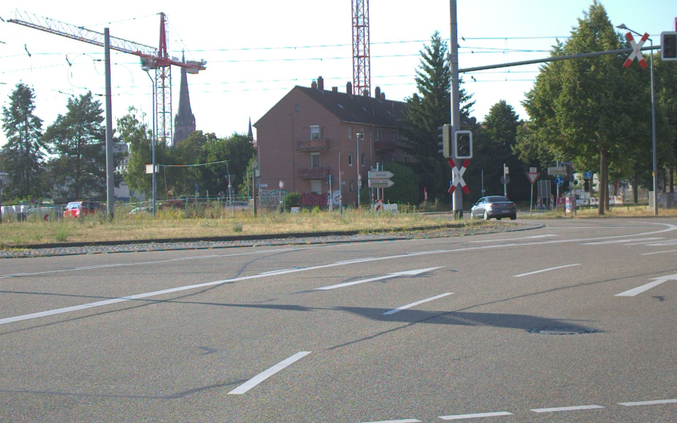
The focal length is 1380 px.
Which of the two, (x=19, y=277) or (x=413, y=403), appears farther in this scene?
(x=19, y=277)

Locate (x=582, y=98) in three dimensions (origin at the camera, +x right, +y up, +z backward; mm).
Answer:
(13657, 6285, -77542)

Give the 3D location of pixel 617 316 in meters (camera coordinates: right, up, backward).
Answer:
(3.21, -1.20, -15.94)

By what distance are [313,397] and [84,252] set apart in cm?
2038

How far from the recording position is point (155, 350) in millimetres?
13034

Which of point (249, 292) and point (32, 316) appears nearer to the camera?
point (32, 316)

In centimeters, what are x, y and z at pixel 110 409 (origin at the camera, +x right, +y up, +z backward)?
(-159, -137, -957)

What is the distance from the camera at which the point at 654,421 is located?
9.15 meters

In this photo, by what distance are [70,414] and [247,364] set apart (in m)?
2.86

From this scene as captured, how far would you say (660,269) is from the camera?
23.2 meters

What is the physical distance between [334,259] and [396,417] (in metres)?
17.6

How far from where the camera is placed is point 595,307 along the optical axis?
1710 centimetres

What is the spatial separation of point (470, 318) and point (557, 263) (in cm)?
908

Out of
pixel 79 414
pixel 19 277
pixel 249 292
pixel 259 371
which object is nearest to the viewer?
pixel 79 414

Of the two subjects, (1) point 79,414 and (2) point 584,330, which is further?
(2) point 584,330

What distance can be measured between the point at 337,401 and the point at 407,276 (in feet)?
41.5

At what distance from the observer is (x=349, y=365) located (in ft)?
39.1

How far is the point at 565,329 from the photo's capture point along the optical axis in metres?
14.8

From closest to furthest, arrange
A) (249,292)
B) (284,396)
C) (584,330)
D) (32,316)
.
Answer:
1. (284,396)
2. (584,330)
3. (32,316)
4. (249,292)

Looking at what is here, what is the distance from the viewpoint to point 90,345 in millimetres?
13490

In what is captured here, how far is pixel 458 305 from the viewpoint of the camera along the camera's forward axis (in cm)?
1751

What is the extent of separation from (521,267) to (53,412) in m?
15.3

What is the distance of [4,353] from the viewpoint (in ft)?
42.0
